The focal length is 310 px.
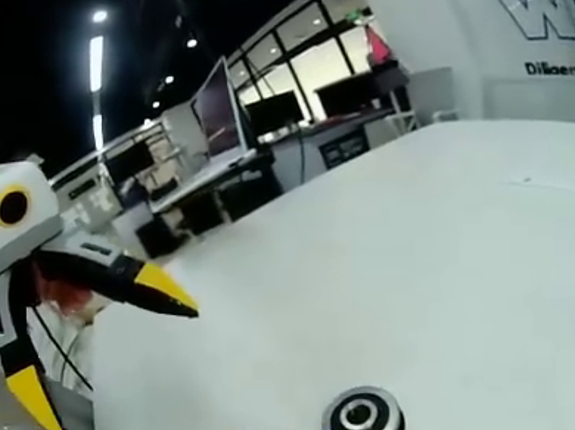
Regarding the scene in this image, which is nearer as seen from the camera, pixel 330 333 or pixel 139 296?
pixel 139 296

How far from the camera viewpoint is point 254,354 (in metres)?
0.23

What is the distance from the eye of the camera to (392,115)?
212.4 centimetres

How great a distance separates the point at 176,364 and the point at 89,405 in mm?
126

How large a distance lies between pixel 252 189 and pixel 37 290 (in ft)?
7.24

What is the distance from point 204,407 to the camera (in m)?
0.19

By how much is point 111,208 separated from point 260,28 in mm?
3092

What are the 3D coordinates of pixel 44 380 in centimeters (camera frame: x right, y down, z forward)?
(-13.3, 8.1, 11.3)

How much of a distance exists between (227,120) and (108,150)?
14.407 feet

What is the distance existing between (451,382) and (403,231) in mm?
211

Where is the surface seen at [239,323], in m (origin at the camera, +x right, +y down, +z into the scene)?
(-0.046, 0.102, 0.282)

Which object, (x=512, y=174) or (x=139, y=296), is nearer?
(x=139, y=296)

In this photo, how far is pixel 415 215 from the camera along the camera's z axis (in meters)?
0.36

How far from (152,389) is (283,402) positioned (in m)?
0.14

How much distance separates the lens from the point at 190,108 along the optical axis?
173.32 inches

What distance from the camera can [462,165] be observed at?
0.49 metres

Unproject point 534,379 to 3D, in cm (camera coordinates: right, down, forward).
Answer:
(14.3, 8.2, 11.7)

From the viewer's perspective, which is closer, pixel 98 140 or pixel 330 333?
pixel 330 333

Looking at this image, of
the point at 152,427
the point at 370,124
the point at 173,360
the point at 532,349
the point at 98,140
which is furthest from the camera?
the point at 98,140

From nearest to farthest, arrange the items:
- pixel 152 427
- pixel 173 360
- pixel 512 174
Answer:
pixel 152 427 < pixel 173 360 < pixel 512 174

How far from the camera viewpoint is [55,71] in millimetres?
2284

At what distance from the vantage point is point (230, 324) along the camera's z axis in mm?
284

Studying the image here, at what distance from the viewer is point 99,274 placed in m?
0.18
